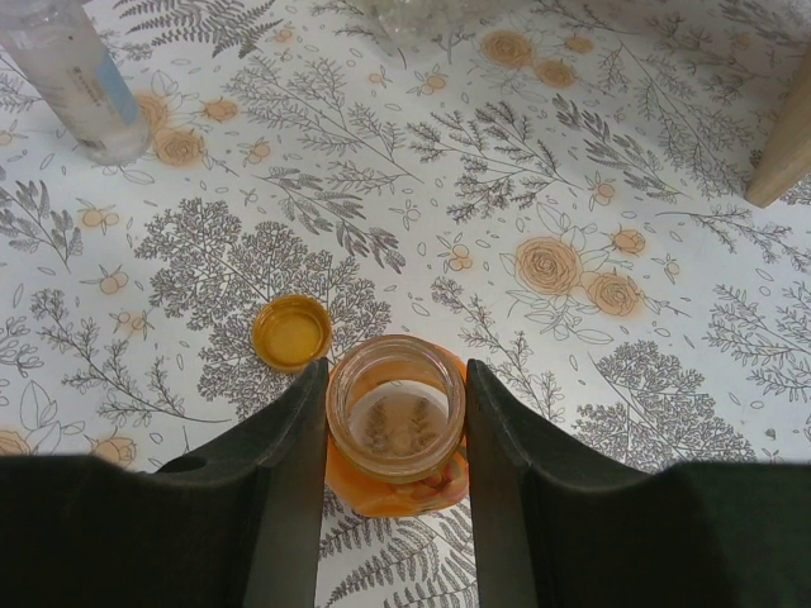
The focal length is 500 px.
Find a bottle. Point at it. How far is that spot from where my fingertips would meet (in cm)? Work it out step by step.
Where the fingertips would meet: at (401, 373), depth ≈ 14.9 cm
Bottle: at (48, 37), depth ≈ 23.5 cm
Ahead = object depth - fingertip depth = 23.5 - 14.9 = 8.6 cm
Right of the fingertips ≈ -16.9 cm
Down from the fingertips ≈ -14.9 cm
Straight-line distance = √(ahead² + right² + down²) = √(8.6² + (-16.9)² + (-14.9)²) = 24.1 cm
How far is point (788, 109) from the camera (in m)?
0.337
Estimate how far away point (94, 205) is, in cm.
29.2
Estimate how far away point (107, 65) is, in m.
0.263
